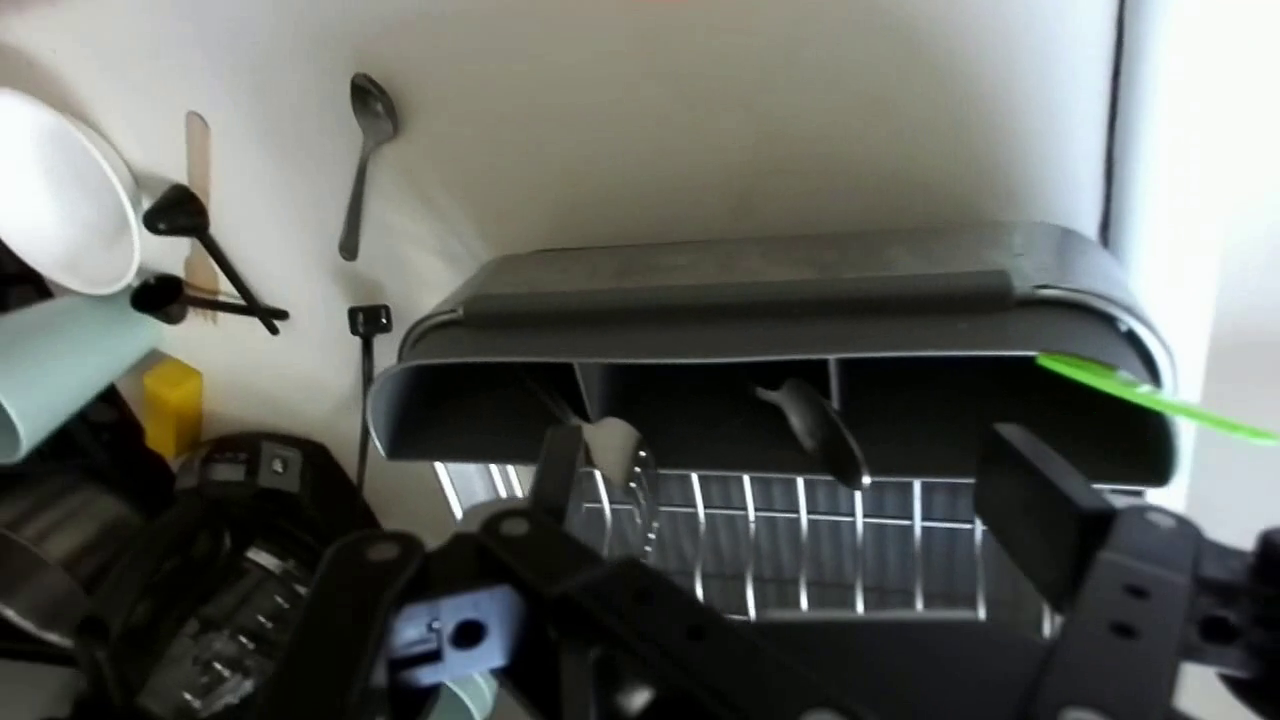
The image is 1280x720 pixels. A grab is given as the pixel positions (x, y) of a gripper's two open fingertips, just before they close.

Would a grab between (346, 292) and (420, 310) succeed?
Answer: Yes

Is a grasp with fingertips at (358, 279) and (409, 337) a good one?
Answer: Yes

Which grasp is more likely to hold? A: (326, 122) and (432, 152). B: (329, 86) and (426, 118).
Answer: B

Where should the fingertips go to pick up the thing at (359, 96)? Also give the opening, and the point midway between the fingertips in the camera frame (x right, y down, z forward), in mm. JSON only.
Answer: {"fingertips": [[340, 98], [416, 111]], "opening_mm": 48, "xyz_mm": [-147, -143, 406]}

